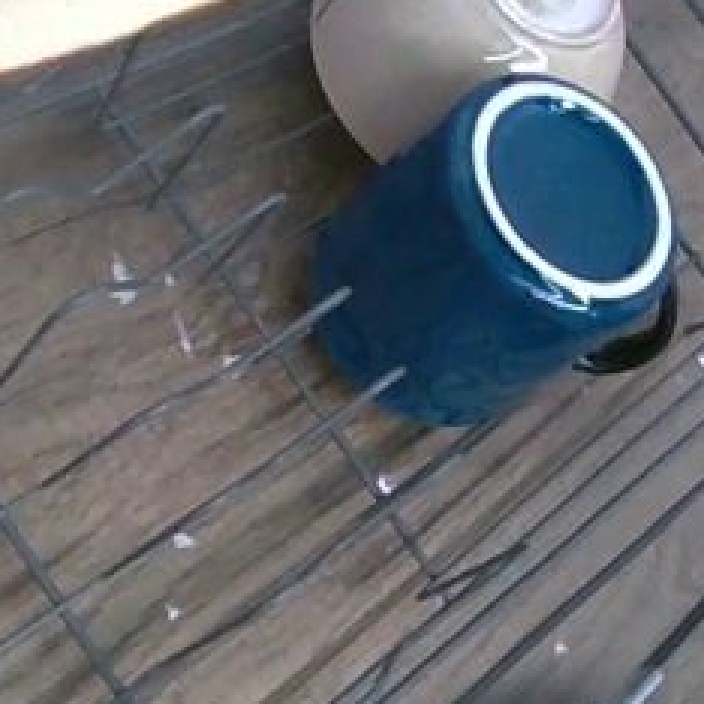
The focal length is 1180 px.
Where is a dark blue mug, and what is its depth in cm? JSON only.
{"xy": [506, 257], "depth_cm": 32.0}
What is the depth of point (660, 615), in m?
0.437
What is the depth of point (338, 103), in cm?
41.7
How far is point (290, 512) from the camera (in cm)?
38.5
